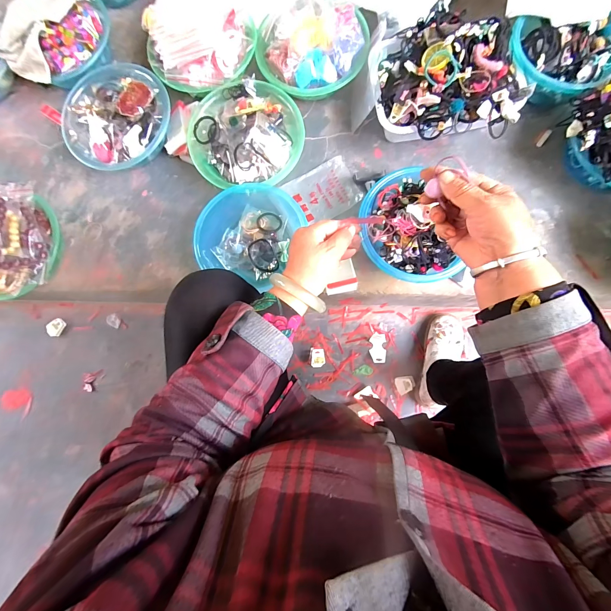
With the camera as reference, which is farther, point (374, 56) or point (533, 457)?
point (374, 56)

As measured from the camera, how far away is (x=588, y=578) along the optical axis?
0.185 m

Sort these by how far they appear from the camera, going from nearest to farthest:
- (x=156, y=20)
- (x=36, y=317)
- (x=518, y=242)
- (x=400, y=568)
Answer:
(x=400, y=568), (x=518, y=242), (x=156, y=20), (x=36, y=317)

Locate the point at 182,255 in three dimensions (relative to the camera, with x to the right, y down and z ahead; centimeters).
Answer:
(-28.0, -11.3, 66.2)

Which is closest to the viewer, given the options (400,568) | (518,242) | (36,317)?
(400,568)

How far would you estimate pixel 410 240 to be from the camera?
54.6cm

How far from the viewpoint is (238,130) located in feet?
1.978

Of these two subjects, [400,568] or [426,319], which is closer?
[400,568]

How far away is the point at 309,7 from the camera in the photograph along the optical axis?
1.982 ft

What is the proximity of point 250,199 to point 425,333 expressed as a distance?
548 millimetres

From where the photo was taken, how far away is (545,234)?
613mm

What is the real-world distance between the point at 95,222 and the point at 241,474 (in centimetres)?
68.5

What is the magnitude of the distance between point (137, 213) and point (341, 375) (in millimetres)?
637

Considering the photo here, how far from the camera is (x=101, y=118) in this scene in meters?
0.601

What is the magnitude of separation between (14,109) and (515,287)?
3.630ft

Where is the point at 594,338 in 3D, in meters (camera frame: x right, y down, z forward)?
(0.243, 0.027, 0.245)

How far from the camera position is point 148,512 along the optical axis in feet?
0.602

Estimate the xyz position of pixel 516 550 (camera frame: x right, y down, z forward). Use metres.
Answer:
(0.135, 0.157, 0.187)

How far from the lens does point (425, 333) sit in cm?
77.1

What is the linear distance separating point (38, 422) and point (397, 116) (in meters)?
1.189

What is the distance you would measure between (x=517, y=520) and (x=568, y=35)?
2.808 ft

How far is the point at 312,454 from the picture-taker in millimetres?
243

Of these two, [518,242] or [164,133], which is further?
[164,133]
